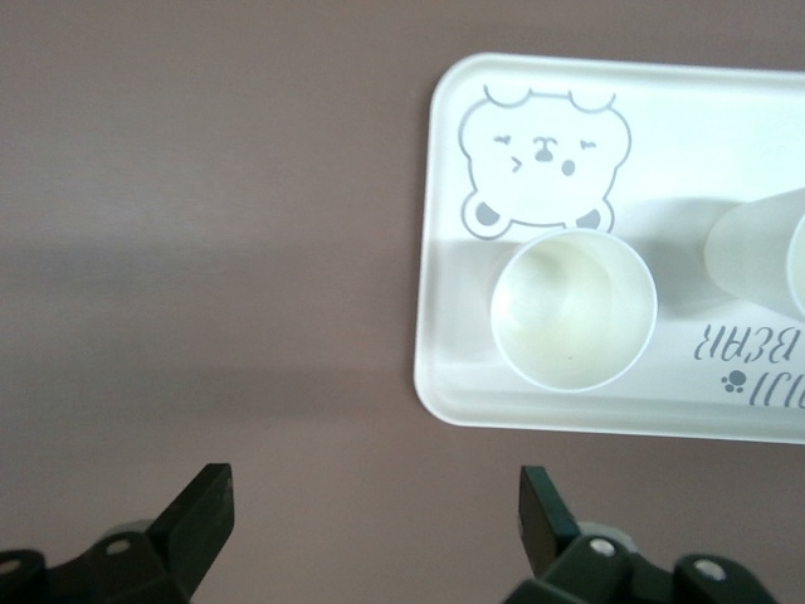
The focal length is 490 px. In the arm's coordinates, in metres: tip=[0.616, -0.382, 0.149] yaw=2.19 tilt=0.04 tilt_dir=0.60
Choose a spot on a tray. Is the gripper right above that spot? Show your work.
Tray: pixel (705, 113)
Where the gripper would land: (390, 374)
Offset right in the picture ~ 0.192 m
Offset up in the picture ~ 0.157 m
Picture right, in the arm's axes = (cos(yaw), sin(yaw)) = (cos(2.19), sin(2.19)) = (-0.580, 0.814)
Picture up, in the arm's axes = (-sin(yaw), cos(yaw)) = (-0.814, -0.580)
Move = offset right * picture right + offset up * picture up = 0.192 * (-0.580, 0.814) + 0.157 * (-0.814, -0.580) = (-0.239, 0.065) m
New position = tip + move = (0.616, -0.382) + (-0.239, 0.065) = (0.377, -0.317) m
Distance to move = sqrt((-0.239)**2 + 0.065**2) = 0.248 m
Lined up (within 0.02 m)? 0.248 >= 0.02, so no
